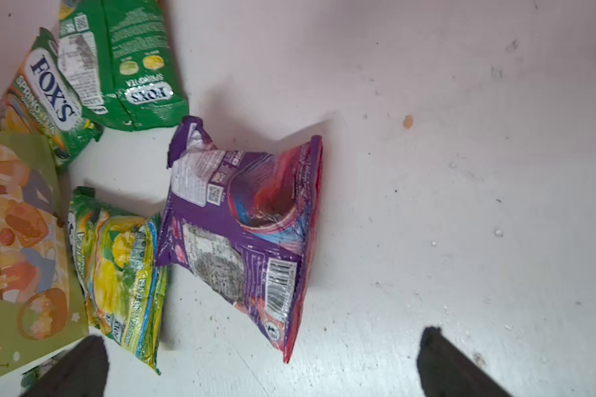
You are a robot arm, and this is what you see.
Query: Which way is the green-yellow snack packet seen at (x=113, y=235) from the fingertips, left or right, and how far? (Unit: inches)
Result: 4.9 in to the left
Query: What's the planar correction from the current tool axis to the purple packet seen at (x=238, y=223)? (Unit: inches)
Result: 0.4 in to the left and 1.6 in down
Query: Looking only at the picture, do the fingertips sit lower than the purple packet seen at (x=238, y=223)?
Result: Yes
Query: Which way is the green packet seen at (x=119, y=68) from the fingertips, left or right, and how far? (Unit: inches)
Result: 4.7 in to the left
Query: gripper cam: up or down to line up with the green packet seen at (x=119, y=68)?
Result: Up
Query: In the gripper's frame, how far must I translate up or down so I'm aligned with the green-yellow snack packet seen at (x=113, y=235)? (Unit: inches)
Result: 4.0 in down
